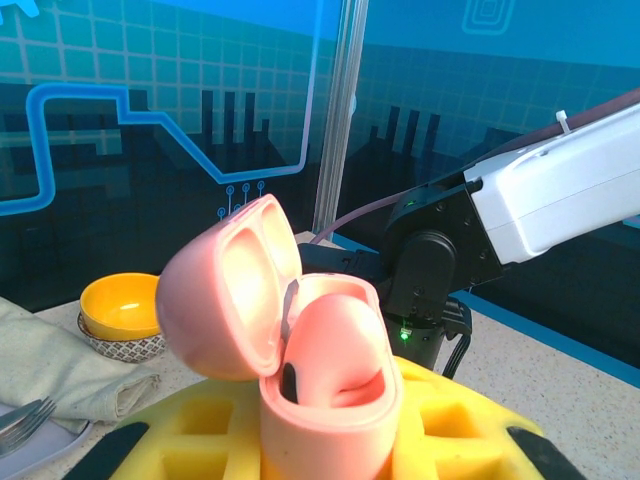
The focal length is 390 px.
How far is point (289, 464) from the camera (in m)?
0.055
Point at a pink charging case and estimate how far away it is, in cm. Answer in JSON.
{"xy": [225, 297], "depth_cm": 5.3}
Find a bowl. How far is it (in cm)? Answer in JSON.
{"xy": [118, 302], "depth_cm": 47.8}
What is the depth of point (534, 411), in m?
0.469
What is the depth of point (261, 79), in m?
0.678
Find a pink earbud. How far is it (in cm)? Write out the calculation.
Position in the image: (336, 345)
Opposite edges: (286, 346), (385, 356)
Apparent span = sqrt((385 - 286)^2 + (356 - 346)^2) = 100 px
True span ≈ 1.6 cm
Distance from the camera = focal length * true span / apparent span = 390 * 1.6 / 100 = 6.2 cm
